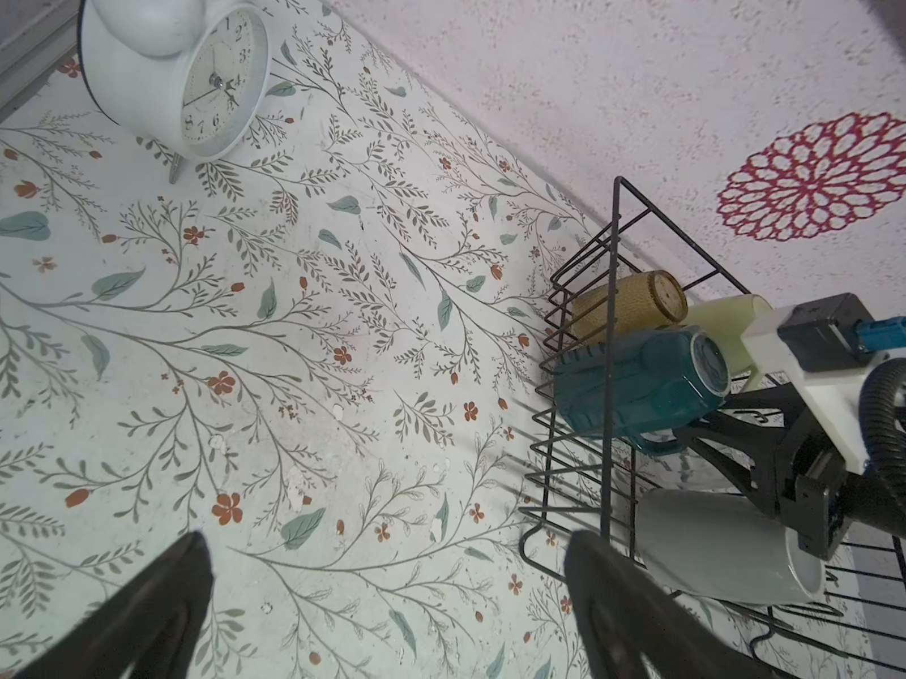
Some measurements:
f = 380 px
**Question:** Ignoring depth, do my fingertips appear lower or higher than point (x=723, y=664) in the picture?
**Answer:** Higher.

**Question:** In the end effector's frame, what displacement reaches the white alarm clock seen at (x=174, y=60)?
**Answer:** 118 mm left, then 120 mm up, then 179 mm forward.

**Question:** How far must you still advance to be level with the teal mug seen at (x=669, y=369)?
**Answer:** 171 mm.

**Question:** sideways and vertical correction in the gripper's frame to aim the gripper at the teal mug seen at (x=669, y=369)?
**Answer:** 195 mm right, then 55 mm down.

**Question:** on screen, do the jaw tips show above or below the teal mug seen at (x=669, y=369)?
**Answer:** Below.

